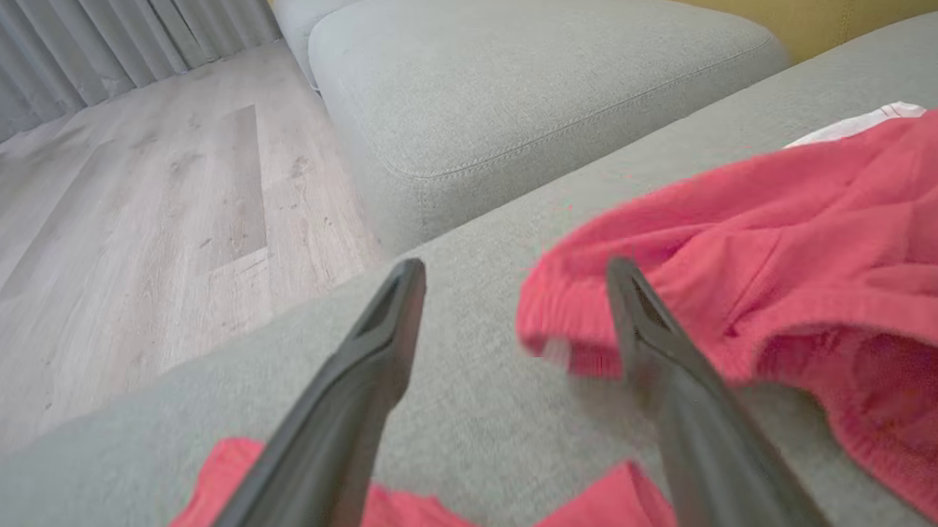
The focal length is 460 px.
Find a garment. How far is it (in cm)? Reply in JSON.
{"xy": [848, 271], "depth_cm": 15.2}
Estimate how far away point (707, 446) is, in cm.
6.3
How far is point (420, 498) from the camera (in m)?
0.16
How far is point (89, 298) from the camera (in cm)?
102.3
